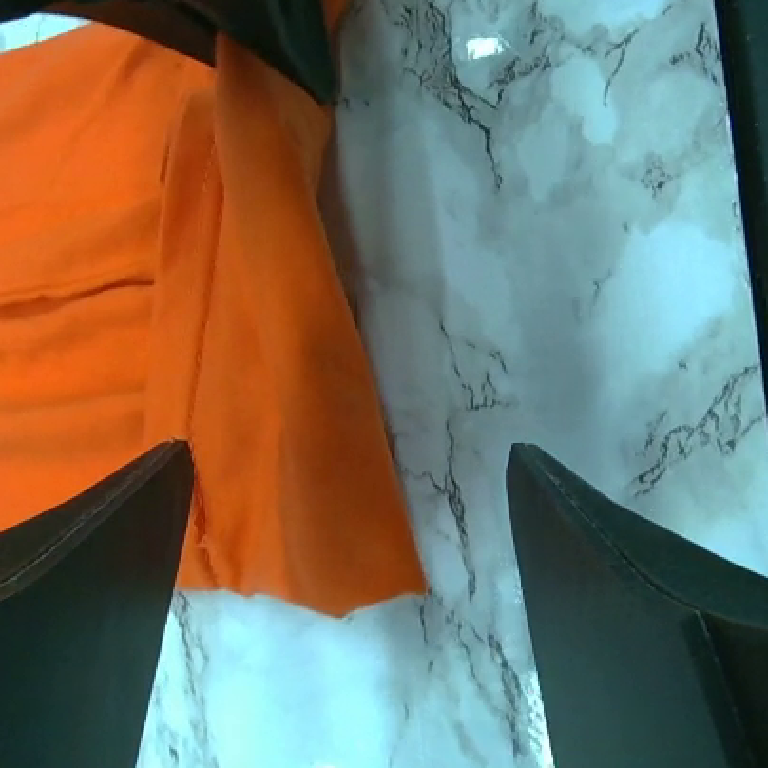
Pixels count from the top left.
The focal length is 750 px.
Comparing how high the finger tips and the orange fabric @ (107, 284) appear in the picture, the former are lower.
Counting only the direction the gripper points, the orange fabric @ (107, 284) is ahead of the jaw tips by 101 mm.
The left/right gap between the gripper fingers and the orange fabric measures 86 mm left.
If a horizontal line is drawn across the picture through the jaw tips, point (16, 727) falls below it.
